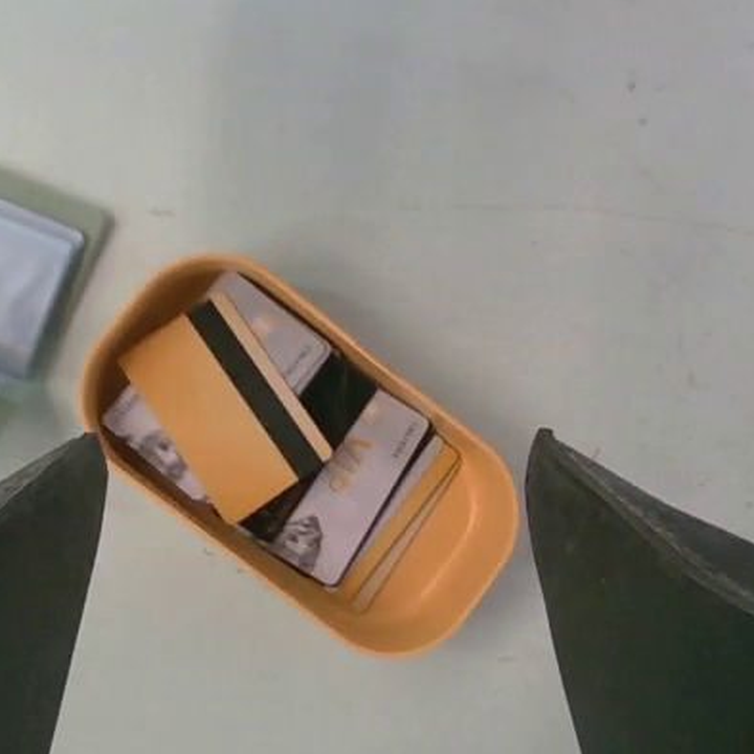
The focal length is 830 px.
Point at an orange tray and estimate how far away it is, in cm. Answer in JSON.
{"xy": [452, 563], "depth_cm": 37.9}
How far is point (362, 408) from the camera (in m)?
0.370
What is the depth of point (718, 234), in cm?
41.1
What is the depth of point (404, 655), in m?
0.337
